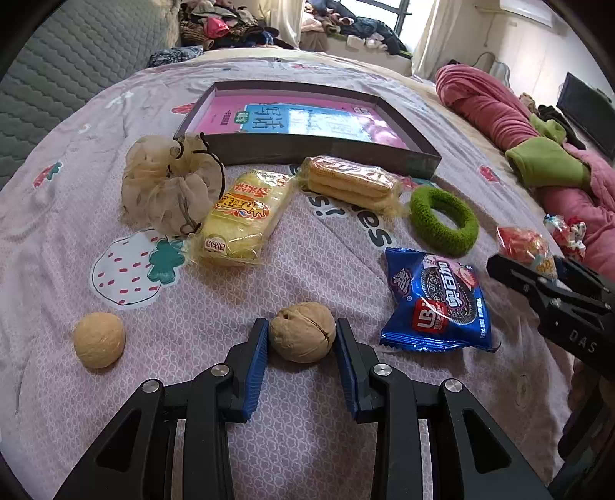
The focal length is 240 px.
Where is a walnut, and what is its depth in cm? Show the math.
Pixel: (302, 332)
Opposite edges: (268, 332), (336, 332)
Span in the image = 336 - 268 = 68 px
Real span ≈ 3.1 cm
Distance from the camera = focal length * real span / span in the image = 240 * 3.1 / 68 = 10.9 cm
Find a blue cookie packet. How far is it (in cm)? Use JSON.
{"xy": [438, 304], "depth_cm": 11.0}
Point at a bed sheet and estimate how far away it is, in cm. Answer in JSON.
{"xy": [308, 423], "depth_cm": 9.0}
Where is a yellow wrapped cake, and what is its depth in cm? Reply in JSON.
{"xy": [246, 215], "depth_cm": 13.3}
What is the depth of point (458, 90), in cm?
57.2
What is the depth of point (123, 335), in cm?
9.7
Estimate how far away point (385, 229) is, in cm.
17.6
